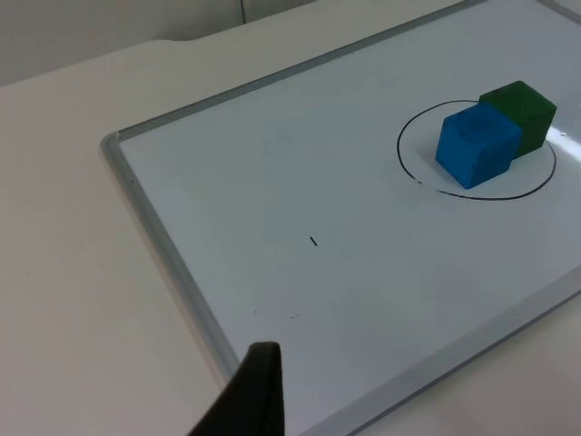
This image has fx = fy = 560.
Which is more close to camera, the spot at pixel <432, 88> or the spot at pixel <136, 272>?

The spot at pixel <136, 272>

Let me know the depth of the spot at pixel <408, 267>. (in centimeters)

46.3 cm

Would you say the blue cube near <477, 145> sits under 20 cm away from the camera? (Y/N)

N

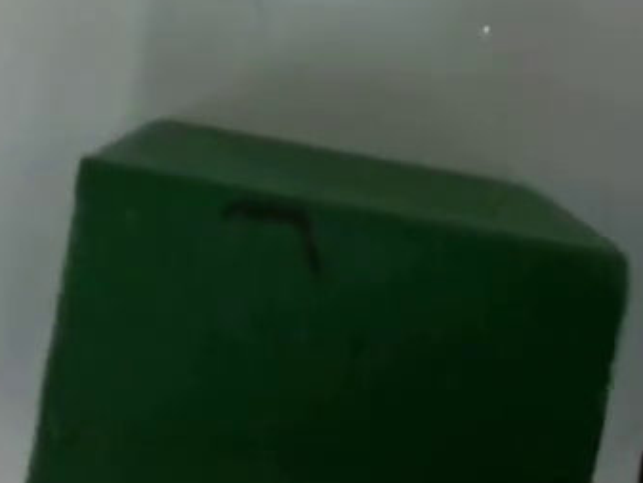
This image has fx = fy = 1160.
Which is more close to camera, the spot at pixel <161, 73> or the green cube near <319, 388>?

The green cube near <319, 388>

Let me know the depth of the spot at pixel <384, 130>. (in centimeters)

15.2 cm

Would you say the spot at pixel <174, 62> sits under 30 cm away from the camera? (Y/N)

Y

